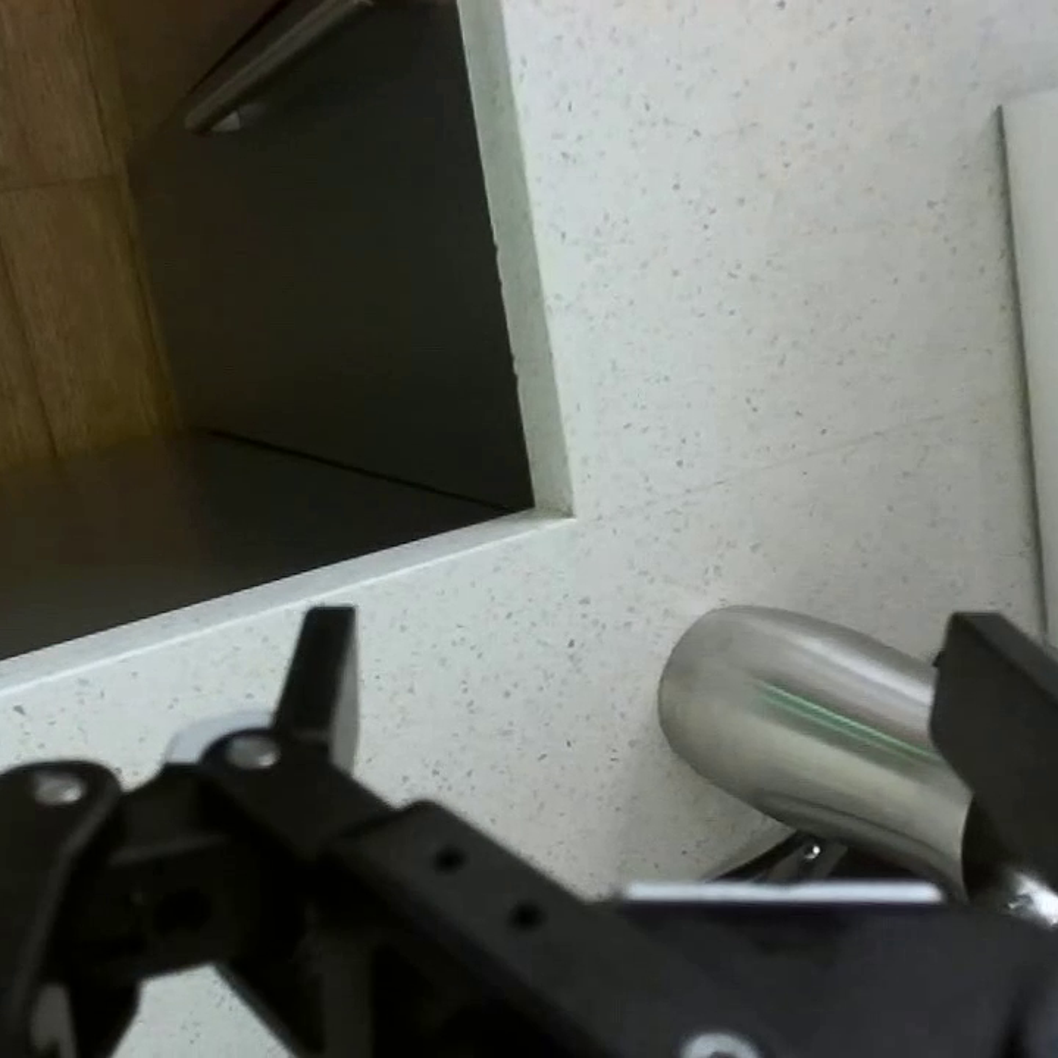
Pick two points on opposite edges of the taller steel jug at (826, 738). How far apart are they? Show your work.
Actual span ≈ 8.4 cm
Endpoints: (792, 828), (866, 637)
Span in the image = sqrt((866 - 792)^2 + (828 - 637)^2) = 205 px
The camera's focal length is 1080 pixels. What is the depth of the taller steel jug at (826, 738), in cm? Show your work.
Depth = focal length * actual span / span in the image = 1080 * 8.4 / 205 = 44.3 cm
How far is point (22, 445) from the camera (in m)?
1.220
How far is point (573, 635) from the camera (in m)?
0.453
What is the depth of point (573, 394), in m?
0.442
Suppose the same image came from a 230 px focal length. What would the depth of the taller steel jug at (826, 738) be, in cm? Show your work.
Depth = focal length * actual span / span in the image = 230 * 8.4 / 205 = 9.4 cm
